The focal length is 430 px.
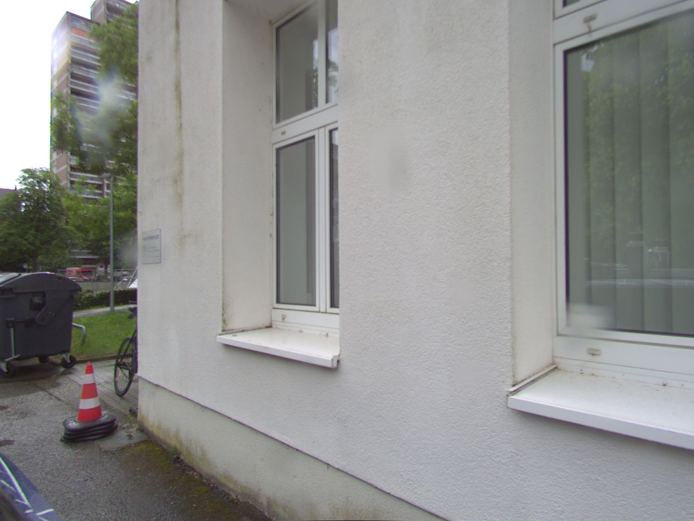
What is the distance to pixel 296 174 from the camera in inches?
135

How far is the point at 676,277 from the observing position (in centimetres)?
185

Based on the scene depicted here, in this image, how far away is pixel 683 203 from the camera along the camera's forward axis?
6.04 ft

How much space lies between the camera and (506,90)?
1.54 meters

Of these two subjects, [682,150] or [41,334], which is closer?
[682,150]

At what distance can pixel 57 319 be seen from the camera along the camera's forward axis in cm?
643

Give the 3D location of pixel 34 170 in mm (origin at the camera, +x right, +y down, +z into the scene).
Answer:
(-34285, -9610, 47954)

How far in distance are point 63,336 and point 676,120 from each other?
7481 millimetres

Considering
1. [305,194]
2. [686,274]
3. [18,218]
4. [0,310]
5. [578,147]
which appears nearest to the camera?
[578,147]

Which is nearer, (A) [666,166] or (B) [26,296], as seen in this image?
(A) [666,166]

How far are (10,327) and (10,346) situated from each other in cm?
26

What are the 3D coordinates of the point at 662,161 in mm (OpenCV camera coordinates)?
(1330, -404, 1802)

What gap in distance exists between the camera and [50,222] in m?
48.9

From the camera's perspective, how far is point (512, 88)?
4.98ft

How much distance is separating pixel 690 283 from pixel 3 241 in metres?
56.4

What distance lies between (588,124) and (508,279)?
0.68 meters

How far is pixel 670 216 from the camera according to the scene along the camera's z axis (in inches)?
72.0

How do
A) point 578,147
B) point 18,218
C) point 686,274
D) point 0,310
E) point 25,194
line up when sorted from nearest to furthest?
1. point 578,147
2. point 686,274
3. point 0,310
4. point 25,194
5. point 18,218

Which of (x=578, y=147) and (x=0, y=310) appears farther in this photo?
(x=0, y=310)

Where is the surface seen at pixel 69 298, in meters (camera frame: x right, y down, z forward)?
(-4.15, 0.55, 6.54)

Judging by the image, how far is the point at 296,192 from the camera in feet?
11.1

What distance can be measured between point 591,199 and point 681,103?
0.73m

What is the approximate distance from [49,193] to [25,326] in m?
49.0
